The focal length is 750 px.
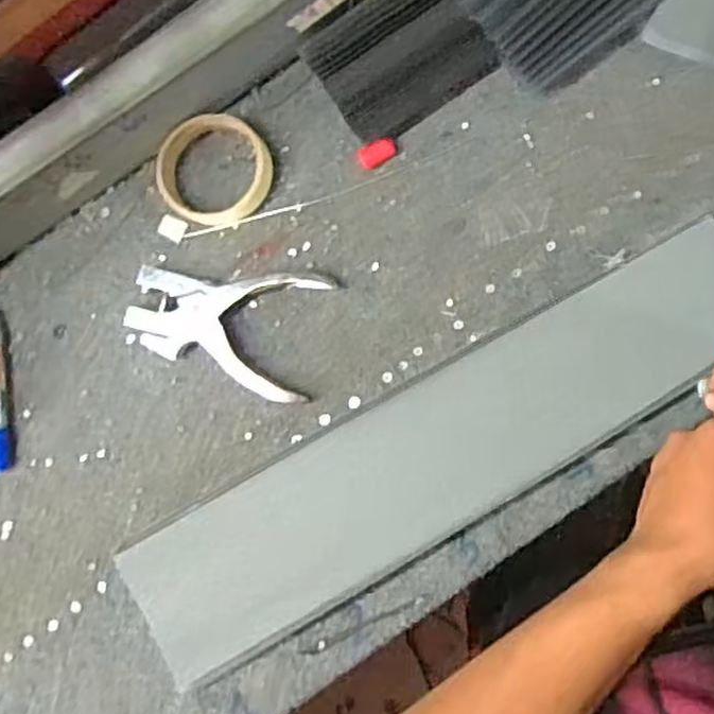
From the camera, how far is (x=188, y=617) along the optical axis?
59.4cm

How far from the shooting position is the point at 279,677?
0.598 metres

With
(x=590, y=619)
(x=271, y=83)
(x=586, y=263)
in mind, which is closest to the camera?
(x=590, y=619)

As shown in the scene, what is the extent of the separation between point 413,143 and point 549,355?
197 millimetres

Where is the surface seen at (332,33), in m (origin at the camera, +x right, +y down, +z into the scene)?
(-0.019, -0.248, 0.558)

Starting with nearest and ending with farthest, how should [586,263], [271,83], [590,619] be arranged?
1. [590,619]
2. [586,263]
3. [271,83]

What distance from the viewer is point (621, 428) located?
534 mm

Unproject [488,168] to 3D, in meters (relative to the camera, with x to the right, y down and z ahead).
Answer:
(0.102, -0.147, 0.567)

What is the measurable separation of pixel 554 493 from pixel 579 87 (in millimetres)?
309

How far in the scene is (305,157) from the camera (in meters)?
0.604

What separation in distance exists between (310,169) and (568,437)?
29.0 centimetres

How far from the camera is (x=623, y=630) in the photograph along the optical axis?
40.2 centimetres

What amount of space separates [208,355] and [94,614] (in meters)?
0.208

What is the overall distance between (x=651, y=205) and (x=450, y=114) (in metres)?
0.172

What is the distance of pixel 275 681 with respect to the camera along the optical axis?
59.8 cm

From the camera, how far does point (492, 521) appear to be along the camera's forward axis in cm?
56.5

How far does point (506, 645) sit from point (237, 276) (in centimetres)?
33.5

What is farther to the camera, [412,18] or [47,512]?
[47,512]

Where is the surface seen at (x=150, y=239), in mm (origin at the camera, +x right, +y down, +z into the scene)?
(-163, -96, 623)

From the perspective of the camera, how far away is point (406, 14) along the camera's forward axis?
0.551 meters

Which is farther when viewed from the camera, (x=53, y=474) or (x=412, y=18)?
(x=53, y=474)

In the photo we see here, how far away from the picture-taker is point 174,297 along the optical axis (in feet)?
1.995
